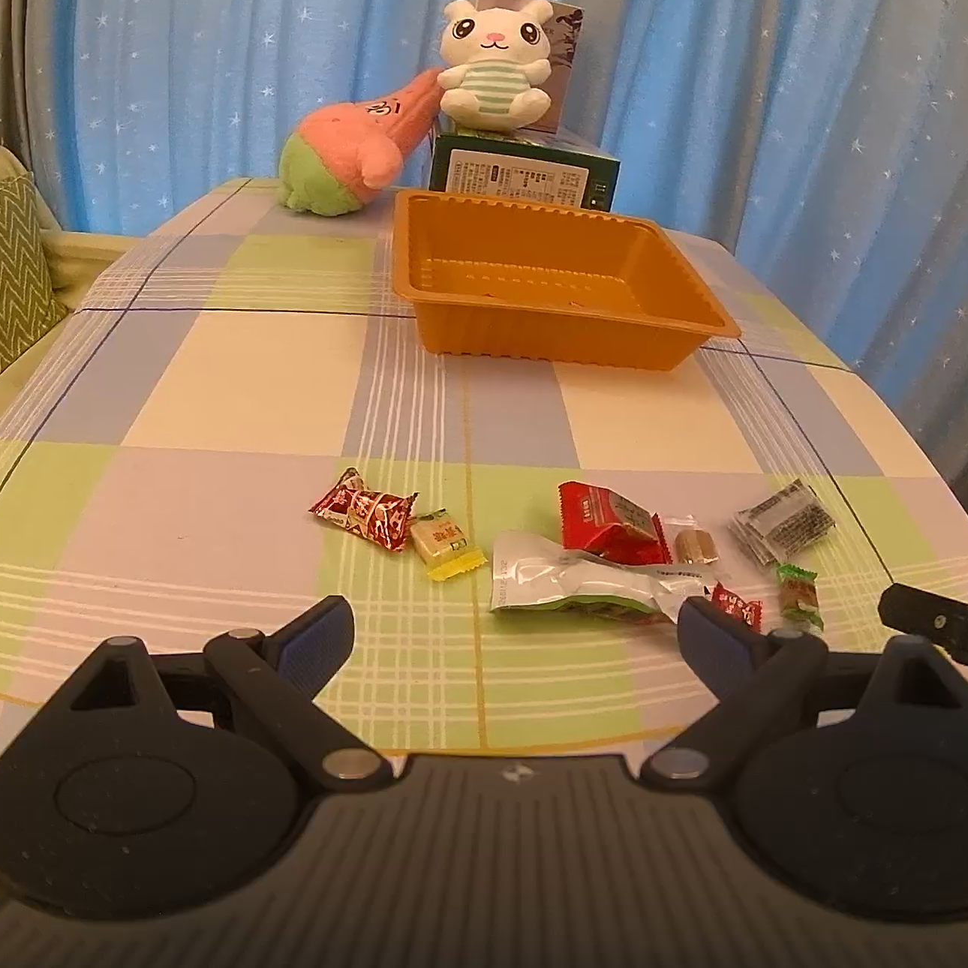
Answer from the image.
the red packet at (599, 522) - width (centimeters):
3.3
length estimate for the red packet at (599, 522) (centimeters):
5.7
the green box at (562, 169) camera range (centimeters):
54.5
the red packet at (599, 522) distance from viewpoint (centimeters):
27.2
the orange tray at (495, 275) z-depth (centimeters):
52.3
